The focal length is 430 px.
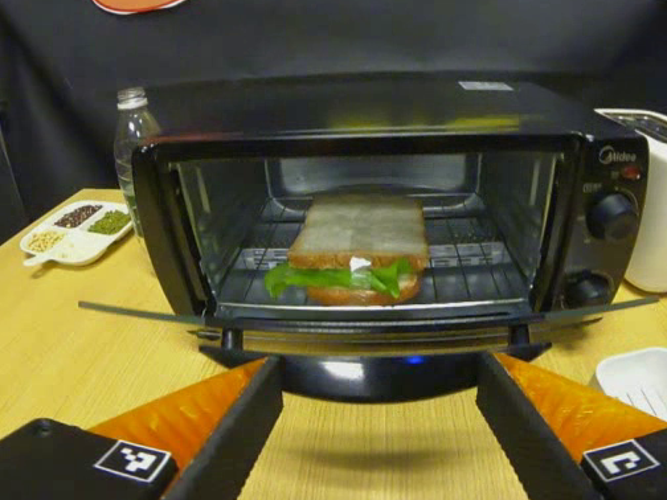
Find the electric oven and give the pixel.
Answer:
(392,207)

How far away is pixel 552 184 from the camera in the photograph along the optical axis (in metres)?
0.229

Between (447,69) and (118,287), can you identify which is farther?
(447,69)

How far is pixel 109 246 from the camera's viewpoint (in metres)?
0.451

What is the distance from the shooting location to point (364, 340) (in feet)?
0.988

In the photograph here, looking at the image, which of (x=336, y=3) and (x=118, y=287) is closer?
(x=118, y=287)

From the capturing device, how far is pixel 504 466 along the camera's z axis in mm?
211

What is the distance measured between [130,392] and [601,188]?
0.366 m

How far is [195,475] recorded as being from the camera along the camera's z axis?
0.081 meters

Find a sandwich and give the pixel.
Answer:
(355, 250)

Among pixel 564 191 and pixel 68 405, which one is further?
pixel 68 405

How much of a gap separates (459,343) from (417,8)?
1.759ft

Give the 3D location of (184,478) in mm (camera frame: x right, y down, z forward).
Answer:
(-35, 60, 78)

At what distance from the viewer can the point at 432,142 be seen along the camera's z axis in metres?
0.205

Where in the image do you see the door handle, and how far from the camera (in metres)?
(375, 375), 0.154 metres

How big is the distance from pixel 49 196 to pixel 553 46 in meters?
1.005

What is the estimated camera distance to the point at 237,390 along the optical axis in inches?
5.14

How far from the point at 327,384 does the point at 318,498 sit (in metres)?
0.124

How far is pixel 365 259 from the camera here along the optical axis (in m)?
0.290

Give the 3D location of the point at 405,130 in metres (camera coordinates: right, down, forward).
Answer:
(0.037, -0.069, 0.206)
